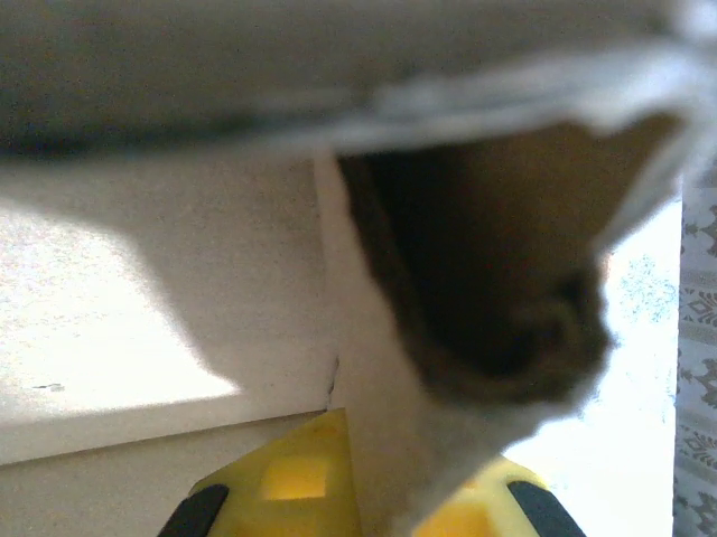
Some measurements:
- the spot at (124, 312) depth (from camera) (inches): 7.3
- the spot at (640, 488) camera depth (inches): 14.3
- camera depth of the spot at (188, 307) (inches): 7.7
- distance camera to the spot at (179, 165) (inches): 7.3
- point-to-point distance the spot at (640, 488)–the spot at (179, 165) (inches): 16.8
